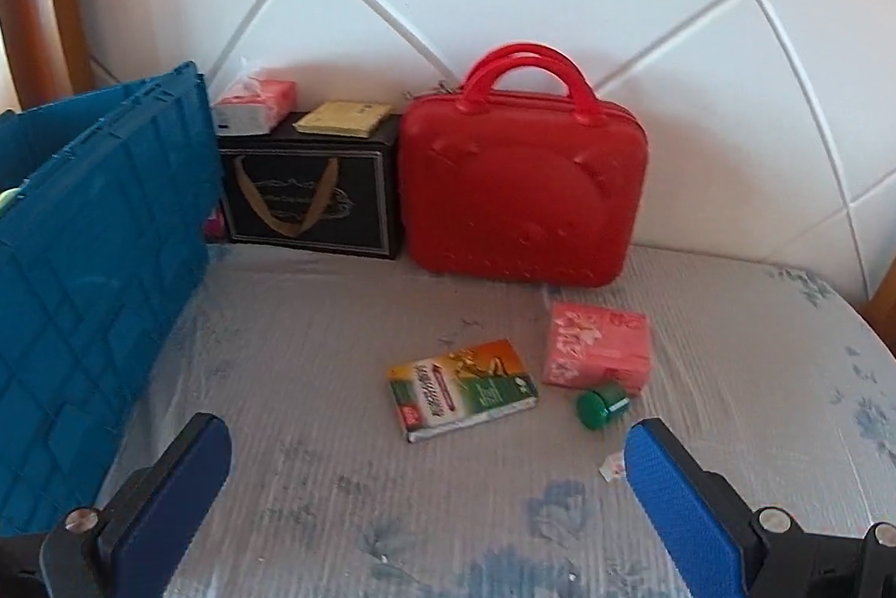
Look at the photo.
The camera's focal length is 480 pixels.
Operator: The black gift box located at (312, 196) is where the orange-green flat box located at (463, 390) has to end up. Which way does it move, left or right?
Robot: left
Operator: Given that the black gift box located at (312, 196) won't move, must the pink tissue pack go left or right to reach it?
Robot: left
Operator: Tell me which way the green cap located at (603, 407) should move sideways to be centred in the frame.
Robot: left
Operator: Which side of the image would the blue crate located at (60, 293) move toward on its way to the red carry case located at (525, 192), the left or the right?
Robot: right
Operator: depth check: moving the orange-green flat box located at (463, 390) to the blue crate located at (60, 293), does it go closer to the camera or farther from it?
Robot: closer
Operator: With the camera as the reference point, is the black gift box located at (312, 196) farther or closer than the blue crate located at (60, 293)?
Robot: farther
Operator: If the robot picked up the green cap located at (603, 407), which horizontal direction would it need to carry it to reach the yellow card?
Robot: left
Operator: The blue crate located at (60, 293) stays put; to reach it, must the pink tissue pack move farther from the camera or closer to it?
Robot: closer
